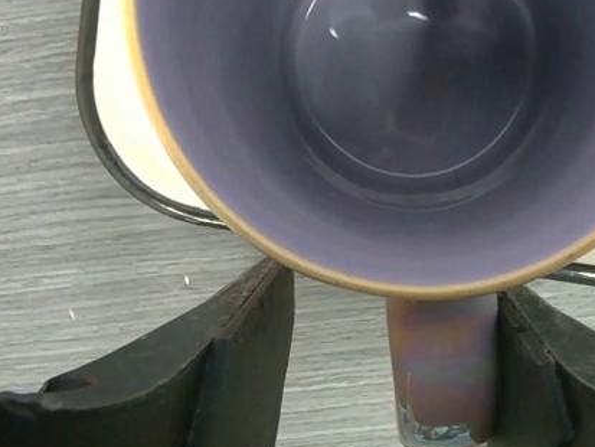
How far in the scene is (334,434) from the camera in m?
0.223

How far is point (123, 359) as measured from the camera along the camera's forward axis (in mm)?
90

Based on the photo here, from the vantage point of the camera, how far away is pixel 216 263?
0.722ft

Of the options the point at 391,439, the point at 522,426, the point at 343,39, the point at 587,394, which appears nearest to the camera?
the point at 587,394

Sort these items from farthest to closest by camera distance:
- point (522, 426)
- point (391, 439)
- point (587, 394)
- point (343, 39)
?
point (391, 439), point (343, 39), point (522, 426), point (587, 394)

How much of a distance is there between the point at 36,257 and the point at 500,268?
18.8 cm

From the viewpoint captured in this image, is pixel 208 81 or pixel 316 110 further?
pixel 316 110

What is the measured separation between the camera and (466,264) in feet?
0.283

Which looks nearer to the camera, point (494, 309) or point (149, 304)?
point (494, 309)

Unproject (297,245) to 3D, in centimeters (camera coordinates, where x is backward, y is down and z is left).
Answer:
(-8.6, 0.3, 0.0)

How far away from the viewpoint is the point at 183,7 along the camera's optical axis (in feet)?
0.319

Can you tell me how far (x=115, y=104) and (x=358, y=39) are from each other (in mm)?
91

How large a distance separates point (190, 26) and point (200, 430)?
0.195 ft

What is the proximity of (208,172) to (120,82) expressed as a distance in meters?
0.126

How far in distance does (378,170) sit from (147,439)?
9.2 centimetres

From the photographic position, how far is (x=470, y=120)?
14.2 cm

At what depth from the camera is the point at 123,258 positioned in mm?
226

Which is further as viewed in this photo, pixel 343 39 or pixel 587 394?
pixel 343 39

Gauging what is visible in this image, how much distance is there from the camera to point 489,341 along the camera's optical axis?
0.106 m

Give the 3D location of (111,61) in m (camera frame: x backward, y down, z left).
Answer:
(-0.198, -0.050, 0.056)

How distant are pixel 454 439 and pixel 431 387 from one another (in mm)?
13

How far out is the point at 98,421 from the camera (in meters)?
0.055

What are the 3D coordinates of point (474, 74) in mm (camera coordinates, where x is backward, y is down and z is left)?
(-139, -35, -41)
